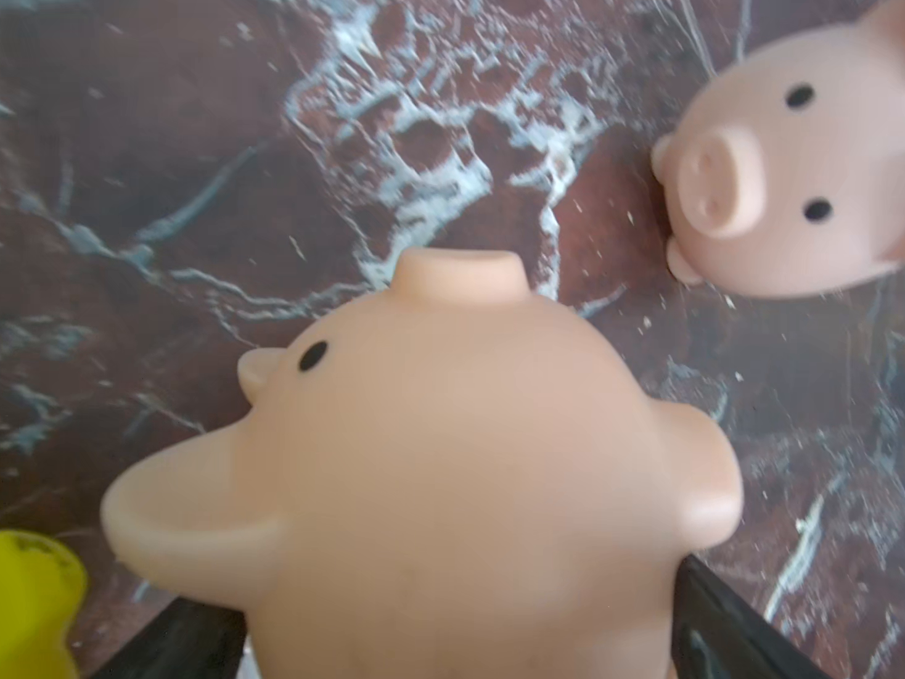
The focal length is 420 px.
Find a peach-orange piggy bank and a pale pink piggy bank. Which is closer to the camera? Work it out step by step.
Peach-orange piggy bank: at (452, 504), depth ~ 6.3 cm
Pale pink piggy bank: at (822, 165), depth ~ 14.0 cm
Depths: 6.3 < 14.0
Answer: peach-orange piggy bank
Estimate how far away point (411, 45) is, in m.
0.171
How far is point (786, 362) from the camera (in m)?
0.257
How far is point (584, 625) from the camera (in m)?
0.066
